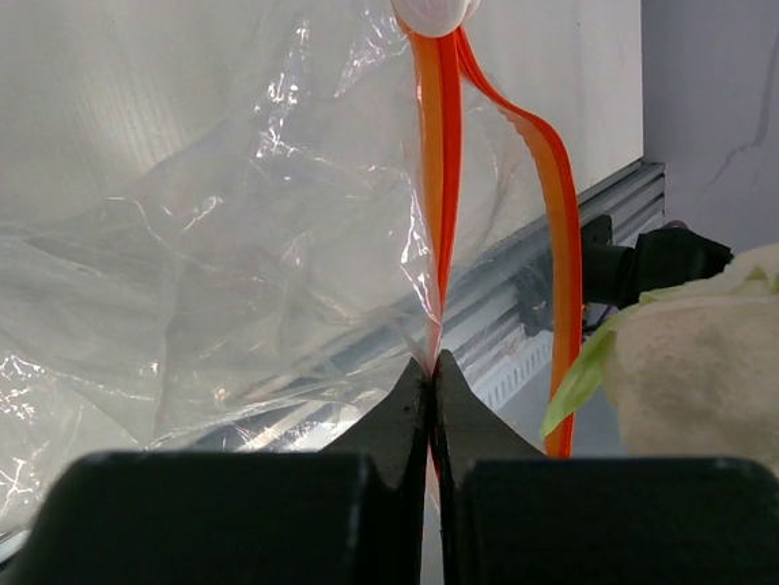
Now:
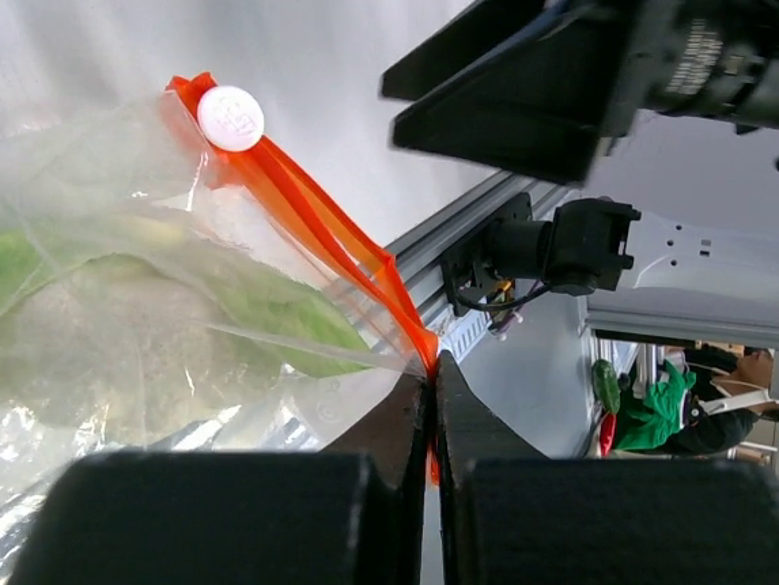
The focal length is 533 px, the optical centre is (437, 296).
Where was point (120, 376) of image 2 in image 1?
[214, 367]
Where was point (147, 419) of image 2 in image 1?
[234, 410]
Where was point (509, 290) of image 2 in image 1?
[581, 313]
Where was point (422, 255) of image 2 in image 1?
[499, 272]
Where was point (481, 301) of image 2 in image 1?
[552, 322]
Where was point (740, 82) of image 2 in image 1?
moved
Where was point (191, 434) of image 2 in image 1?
[270, 428]
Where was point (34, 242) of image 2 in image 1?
[155, 238]
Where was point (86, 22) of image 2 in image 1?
[218, 39]
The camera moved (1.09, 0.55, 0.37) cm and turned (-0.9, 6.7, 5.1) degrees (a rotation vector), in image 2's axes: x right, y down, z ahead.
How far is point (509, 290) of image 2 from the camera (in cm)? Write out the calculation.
In image 1: (581, 313)
Lens distortion: small
Without the rotation = (581, 313) rotated by (0.9, -6.7, -5.1) degrees = (516, 294)
Parallax in x = 516 - 509 = 7 px, too small to triangulate
Depth ~ 60.4 cm
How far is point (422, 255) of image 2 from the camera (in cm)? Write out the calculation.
In image 1: (499, 272)
Lens distortion: small
Without the rotation = (499, 272) rotated by (0.9, -6.7, -5.1) degrees = (434, 261)
Parallax in x = 434 - 422 = 12 px
Pixels from centre = 434 - 437 = -3 px
Depth = (focal length * move right - pixels from centre * move ahead) / parallax = (533 * 1.09 - (-3) * 0.37) / 12 = (580.97 - (-1.11)) / 12 = 582.08 / 12 = 48.5 cm
